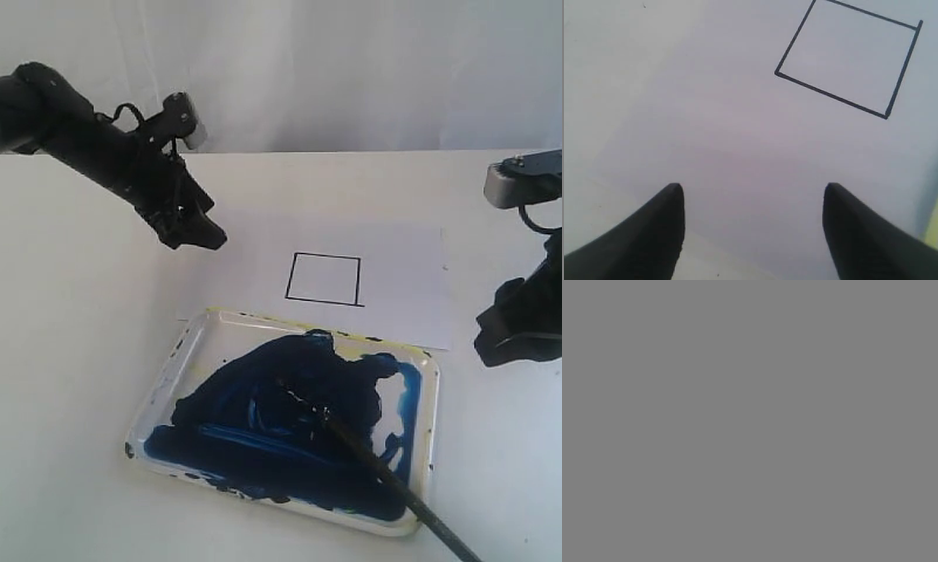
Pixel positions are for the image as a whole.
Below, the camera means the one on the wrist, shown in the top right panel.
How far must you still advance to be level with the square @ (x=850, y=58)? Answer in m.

About 0.151 metres.

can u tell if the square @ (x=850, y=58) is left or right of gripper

Right.

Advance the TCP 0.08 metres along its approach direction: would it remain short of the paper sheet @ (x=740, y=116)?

Yes.

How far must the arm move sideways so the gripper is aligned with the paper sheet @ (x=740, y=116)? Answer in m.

Left 0.009 metres.

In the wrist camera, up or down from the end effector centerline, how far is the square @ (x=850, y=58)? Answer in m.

Up 0.040 metres.

